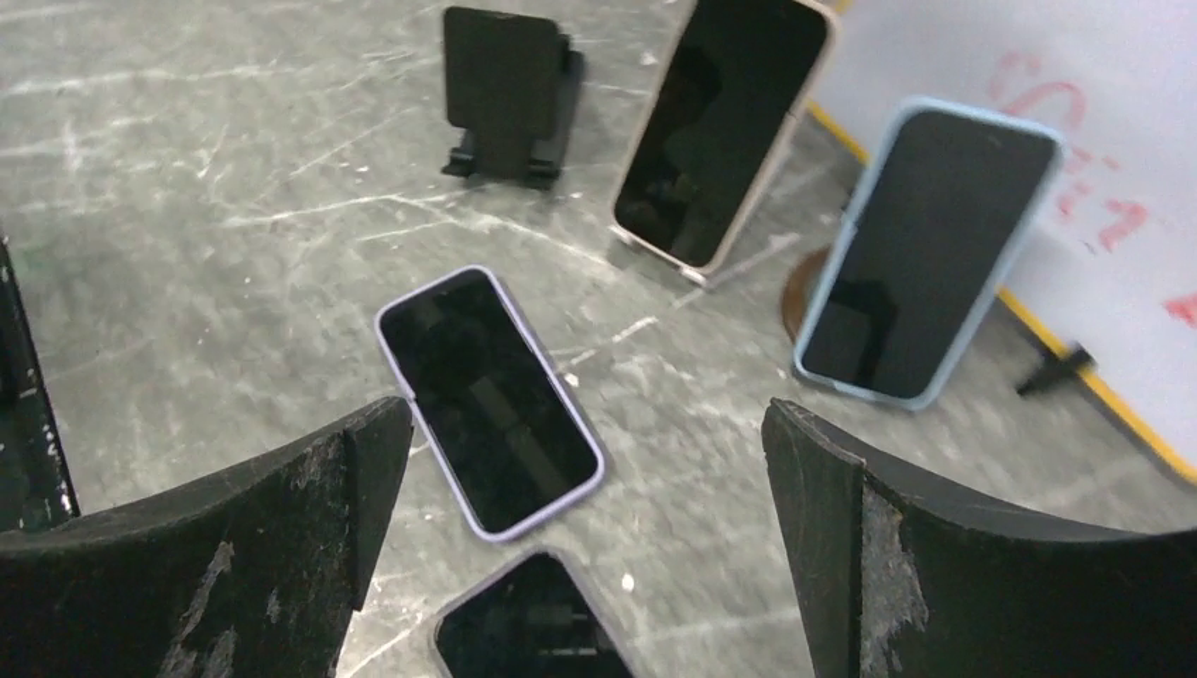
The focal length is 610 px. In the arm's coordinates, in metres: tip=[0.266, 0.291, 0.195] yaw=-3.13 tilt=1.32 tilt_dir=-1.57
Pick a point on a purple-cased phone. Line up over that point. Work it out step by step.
Purple-cased phone: at (575, 495)
Spot straight below the gripper: (584, 530)
Error right in the picture ~ -0.005 m
Error up in the picture ~ 0.015 m
Picture right, in the arm's axes = (cos(yaw), sin(yaw)) = (cos(-3.13), sin(-3.13)) = (-1.000, -0.012)
Picture up, in the arm's axes = (-sin(yaw), cos(yaw)) = (0.012, -1.000)
Move = error right * picture right + error up * picture up = -0.005 * (-1.000, -0.012) + 0.015 * (0.012, -1.000) = (0.005, -0.015) m
Target = tip + move = (0.266, 0.291) + (0.005, -0.015) = (0.271, 0.276) m
Length of the move = sqrt(0.005**2 + (-0.015)**2) = 0.016 m
Lined up before the move (within 0.02 m)? 0.016 < 0.02, so yes
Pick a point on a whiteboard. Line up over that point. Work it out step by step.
Whiteboard: at (1083, 64)
Spot straight below the gripper: (584, 530)
Error right in the picture ~ 0.258 m
Error up in the picture ~ 0.220 m
Picture right, in the arm's axes = (cos(yaw), sin(yaw)) = (cos(-3.13), sin(-3.13)) = (-1.000, -0.012)
Picture up, in the arm's axes = (-sin(yaw), cos(yaw)) = (0.012, -1.000)
Move = error right * picture right + error up * picture up = 0.258 * (-1.000, -0.012) + 0.220 * (0.012, -1.000) = (-0.255, -0.223) m
Target = tip + move = (0.266, 0.291) + (-0.255, -0.223) = (0.011, 0.068) m
Length of the move = sqrt((-0.255)**2 + (-0.223)**2) = 0.339 m
Lined up before the move (within 0.02 m)? 0.339 >= 0.02, so no
